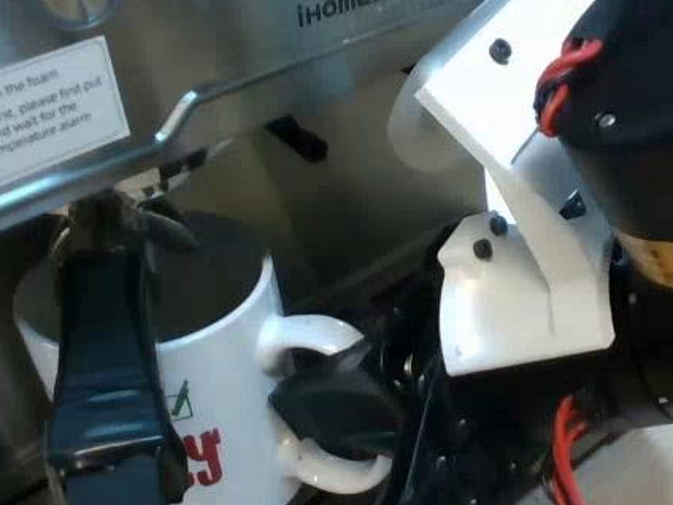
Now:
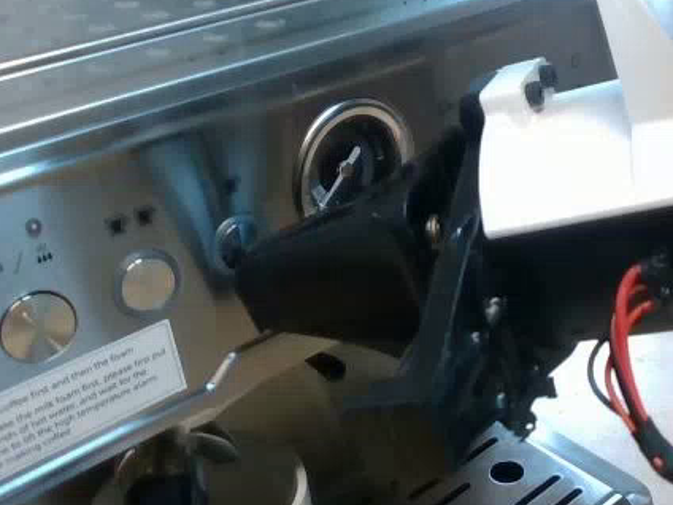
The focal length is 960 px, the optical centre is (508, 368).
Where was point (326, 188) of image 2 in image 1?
out of view
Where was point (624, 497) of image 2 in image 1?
hidden
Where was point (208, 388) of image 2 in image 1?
[158, 139]
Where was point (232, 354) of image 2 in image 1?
[190, 96]
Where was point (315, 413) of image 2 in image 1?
[288, 212]
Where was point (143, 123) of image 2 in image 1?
out of view
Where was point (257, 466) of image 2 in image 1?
[221, 260]
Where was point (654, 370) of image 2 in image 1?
hidden
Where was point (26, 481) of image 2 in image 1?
out of view
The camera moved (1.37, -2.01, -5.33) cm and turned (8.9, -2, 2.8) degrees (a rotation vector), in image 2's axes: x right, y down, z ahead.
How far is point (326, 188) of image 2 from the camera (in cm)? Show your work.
Same point in image 1: out of view, so can't triangulate
Depth by eye: about 29.5 cm
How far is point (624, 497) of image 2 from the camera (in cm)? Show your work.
Same point in image 1: hidden, so can't triangulate
Depth by eye: about 50.5 cm
